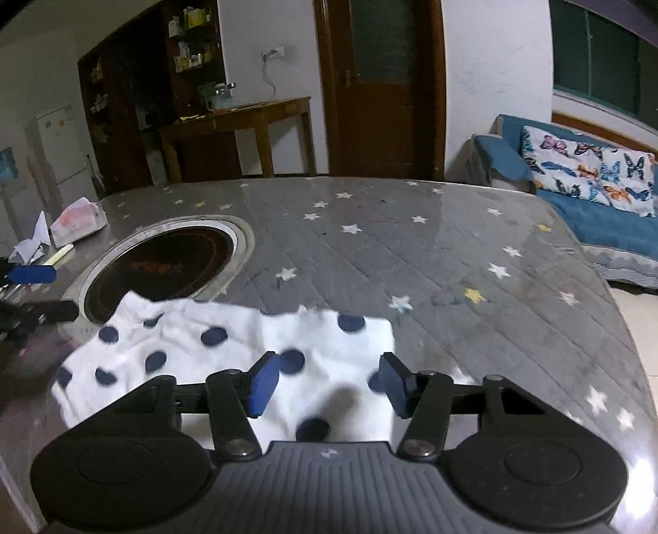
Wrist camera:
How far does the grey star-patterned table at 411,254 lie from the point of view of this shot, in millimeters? 340 millimeters
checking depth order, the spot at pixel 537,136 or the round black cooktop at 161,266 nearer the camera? The round black cooktop at 161,266
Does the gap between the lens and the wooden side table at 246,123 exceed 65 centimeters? Yes
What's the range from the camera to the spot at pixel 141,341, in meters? 0.209 meters
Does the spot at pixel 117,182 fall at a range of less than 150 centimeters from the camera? No
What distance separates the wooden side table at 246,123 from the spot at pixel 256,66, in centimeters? 93.9 centimeters
